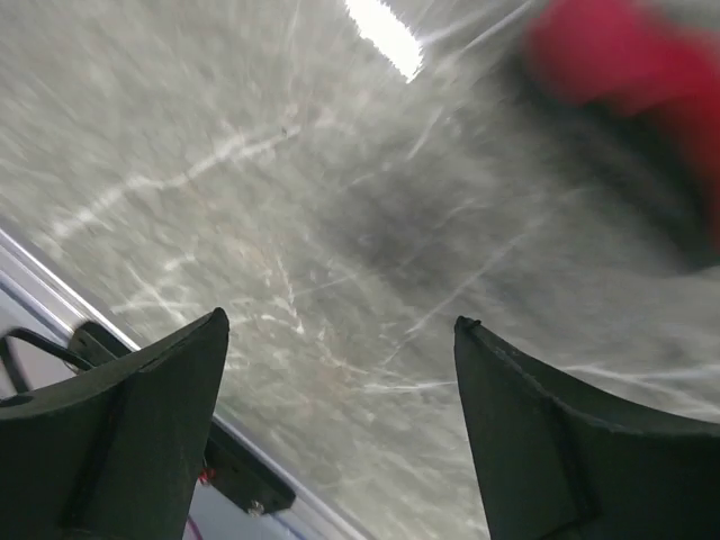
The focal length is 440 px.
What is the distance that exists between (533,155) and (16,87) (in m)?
0.232

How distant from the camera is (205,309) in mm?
245

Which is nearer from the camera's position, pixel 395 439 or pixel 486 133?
pixel 486 133

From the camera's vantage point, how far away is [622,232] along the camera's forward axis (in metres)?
0.137

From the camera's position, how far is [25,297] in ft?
1.025

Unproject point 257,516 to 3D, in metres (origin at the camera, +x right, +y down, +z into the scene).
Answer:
(-0.088, 0.212, 0.378)

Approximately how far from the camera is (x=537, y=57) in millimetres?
120

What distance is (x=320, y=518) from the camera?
1.098 feet

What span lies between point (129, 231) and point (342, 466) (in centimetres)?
19.0

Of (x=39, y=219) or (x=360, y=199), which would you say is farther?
(x=39, y=219)

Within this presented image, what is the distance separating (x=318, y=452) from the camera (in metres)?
0.284

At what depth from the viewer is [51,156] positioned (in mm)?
224

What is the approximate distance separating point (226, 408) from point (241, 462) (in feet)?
0.152

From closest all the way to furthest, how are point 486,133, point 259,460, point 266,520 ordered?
point 486,133, point 259,460, point 266,520

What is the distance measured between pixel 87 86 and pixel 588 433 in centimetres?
22.2

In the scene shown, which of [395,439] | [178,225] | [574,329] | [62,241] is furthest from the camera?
[62,241]

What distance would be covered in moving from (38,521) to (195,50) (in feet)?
0.498

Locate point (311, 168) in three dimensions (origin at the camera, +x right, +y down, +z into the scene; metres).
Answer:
(-0.018, -0.040, 0.168)

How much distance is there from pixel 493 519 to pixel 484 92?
0.118m

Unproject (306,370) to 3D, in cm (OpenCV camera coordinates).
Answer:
(-2.8, 5.3, 24.0)

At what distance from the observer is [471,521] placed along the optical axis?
0.855 ft

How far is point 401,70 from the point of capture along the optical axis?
13.6 centimetres
